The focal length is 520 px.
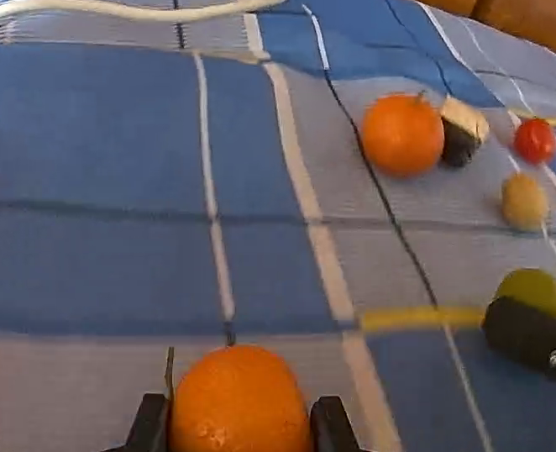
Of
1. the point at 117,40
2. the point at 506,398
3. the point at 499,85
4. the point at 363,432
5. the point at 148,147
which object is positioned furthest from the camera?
the point at 499,85

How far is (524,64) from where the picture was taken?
1.287ft

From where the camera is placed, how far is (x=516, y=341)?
0.15m

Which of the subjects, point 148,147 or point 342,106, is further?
point 342,106

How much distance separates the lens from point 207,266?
16.9cm

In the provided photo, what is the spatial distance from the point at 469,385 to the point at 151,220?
12.3 centimetres

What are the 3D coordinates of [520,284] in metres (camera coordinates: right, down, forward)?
(0.088, 0.019, 0.171)

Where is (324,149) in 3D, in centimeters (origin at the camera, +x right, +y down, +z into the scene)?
(2.1, -3.5, 23.0)

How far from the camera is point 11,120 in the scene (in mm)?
179

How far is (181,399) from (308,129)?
159mm

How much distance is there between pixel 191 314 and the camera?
6.08 inches

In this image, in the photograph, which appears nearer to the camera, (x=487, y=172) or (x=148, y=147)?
(x=148, y=147)

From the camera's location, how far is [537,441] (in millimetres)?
152

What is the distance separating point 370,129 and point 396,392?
0.385 ft

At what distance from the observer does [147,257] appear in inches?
6.44

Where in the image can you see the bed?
(76, 227)

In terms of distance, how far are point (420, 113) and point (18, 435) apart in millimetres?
197

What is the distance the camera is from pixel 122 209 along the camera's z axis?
0.17 meters
